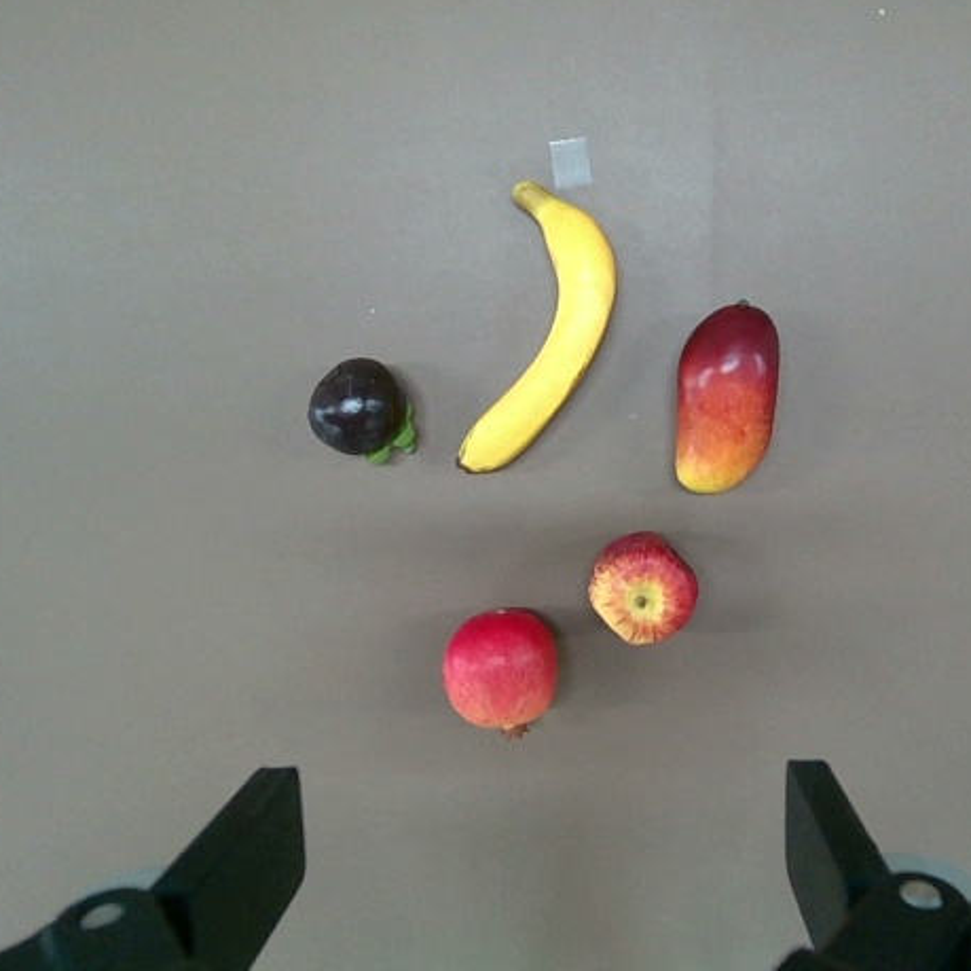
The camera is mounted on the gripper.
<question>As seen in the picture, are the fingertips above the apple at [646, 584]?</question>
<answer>no</answer>
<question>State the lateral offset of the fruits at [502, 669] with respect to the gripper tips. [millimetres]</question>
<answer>53 left</answer>
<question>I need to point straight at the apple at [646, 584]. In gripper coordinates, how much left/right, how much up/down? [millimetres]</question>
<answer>38 right and 39 down</answer>
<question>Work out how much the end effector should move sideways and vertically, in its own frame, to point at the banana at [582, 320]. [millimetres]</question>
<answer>2 left and 126 up</answer>
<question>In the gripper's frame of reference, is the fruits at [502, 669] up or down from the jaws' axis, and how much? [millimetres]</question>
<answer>95 down</answer>
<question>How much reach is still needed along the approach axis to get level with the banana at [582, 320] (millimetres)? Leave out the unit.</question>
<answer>356</answer>
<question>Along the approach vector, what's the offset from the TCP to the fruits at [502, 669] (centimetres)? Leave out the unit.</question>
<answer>35.3</answer>
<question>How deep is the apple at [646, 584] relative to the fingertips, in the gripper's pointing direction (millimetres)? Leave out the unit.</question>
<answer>348</answer>
